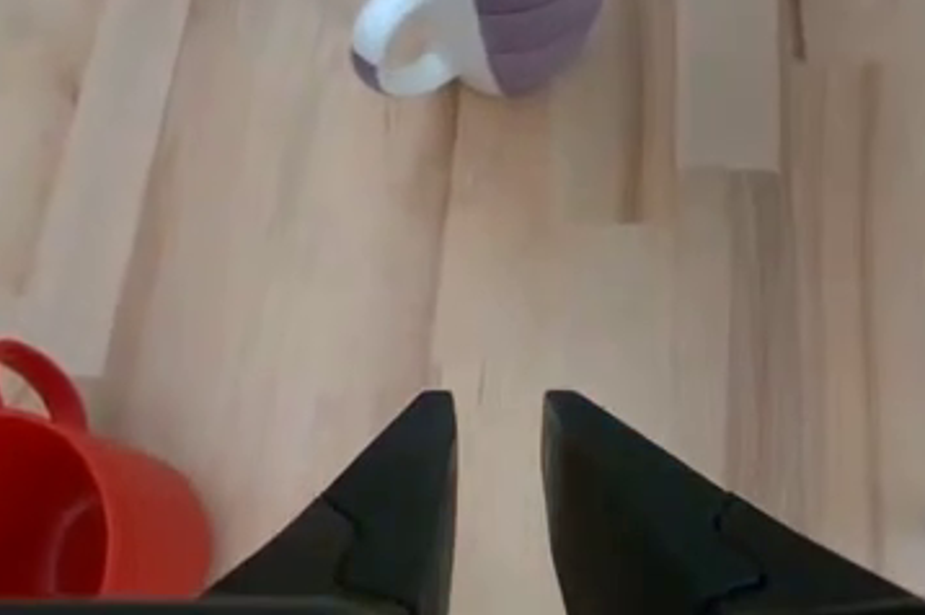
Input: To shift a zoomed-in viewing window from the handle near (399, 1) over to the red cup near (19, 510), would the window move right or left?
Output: left
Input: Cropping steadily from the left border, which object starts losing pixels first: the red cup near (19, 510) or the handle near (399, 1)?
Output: the red cup
